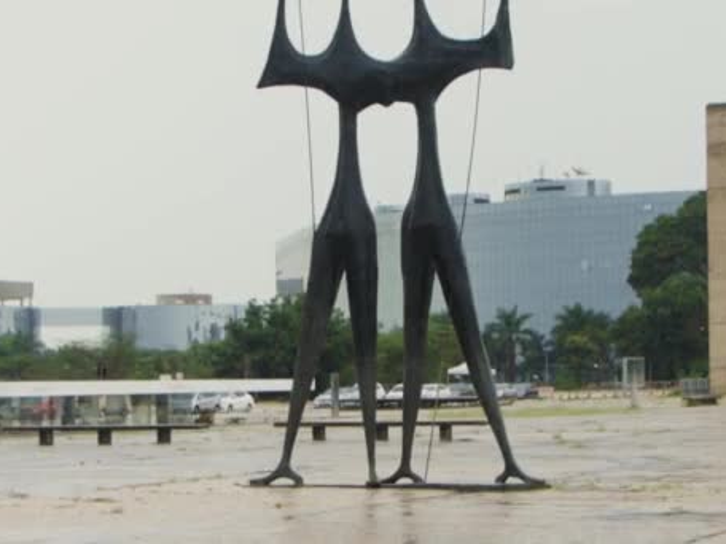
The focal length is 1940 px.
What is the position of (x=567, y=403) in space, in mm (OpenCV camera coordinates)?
(7226, 4639, 68386)

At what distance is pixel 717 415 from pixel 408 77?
23.9 m

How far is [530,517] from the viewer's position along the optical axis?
1355 cm

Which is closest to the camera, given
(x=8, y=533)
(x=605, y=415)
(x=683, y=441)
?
(x=8, y=533)

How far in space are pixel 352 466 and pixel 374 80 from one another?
6.06m

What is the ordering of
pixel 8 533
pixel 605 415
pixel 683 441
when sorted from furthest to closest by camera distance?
pixel 605 415, pixel 683 441, pixel 8 533

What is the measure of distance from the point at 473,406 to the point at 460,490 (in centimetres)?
4847

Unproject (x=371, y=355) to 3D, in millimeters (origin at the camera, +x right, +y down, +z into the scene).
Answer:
(79, 756, 17531)

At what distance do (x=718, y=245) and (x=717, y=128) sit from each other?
3780mm

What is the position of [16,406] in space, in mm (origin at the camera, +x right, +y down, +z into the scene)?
(-9438, 3667, 52884)

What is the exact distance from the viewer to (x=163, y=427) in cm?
3259

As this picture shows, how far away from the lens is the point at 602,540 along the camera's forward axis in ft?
38.8

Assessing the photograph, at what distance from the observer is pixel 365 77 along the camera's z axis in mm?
16938

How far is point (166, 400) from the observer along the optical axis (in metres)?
52.1

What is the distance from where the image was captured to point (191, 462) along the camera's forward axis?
78.5 feet

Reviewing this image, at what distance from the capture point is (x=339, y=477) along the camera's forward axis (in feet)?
62.3

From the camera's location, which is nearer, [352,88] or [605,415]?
[352,88]

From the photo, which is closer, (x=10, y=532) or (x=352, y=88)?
(x=10, y=532)

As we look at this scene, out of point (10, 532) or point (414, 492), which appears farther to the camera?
point (414, 492)

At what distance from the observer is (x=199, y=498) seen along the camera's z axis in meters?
16.4

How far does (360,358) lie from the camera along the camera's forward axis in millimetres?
17438

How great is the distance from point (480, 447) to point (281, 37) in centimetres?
1071

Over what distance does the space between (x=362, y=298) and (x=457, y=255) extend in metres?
0.95
